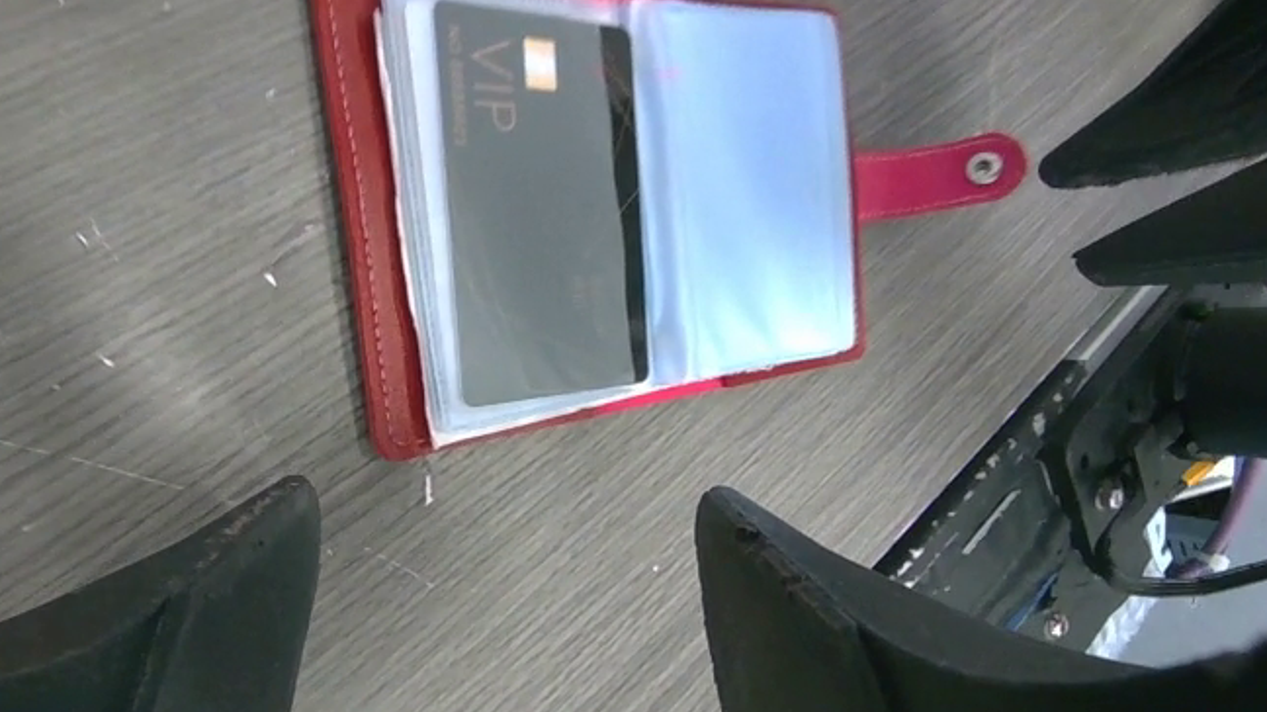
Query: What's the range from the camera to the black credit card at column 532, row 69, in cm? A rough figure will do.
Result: 19 cm.
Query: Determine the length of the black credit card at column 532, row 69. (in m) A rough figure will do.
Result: 0.09 m.
